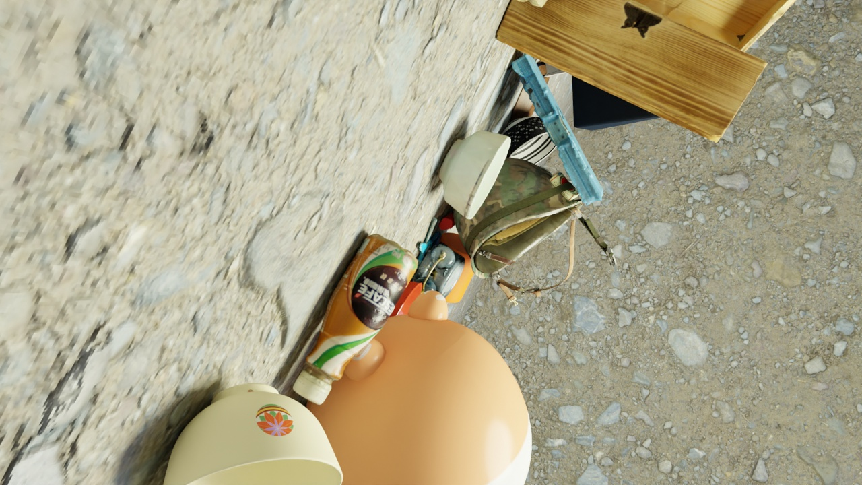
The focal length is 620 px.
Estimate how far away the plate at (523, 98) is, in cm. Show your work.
Endpoints: (541, 60), (514, 120)
True span ≈ 12.1 cm
Span in the image = √((541 − 514)² + (120 − 60)²) = 66 px
Depth = focal length × true span / span in the image = 620 × 12.1 / 66 = 113.7 cm
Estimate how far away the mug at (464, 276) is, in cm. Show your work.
Endpoints: (451, 232), (457, 303)
True span ≈ 12.3 cm
Span in the image = √((457 − 451)² + (303 − 232)²) = 71 px
Depth = focal length × true span / span in the image = 620 × 12.3 / 71 = 107.4 cm
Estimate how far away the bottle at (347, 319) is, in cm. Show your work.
Endpoints: (396, 243), (307, 399)
True span ≈ 17.2 cm
Span in the image = √((396 − 307)² + (399 − 243)²) = 180 px
Depth = focal length × true span / span in the image = 620 × 17.2 / 180 = 59.2 cm
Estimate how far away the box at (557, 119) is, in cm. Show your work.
Endpoints: (519, 57), (595, 202)
True span ≈ 24.8 cm
Span in the image = √((595 − 519)² + (202 − 57)²) = 164 px
Depth = focal length × true span / span in the image = 620 × 24.8 / 164 = 93.8 cm
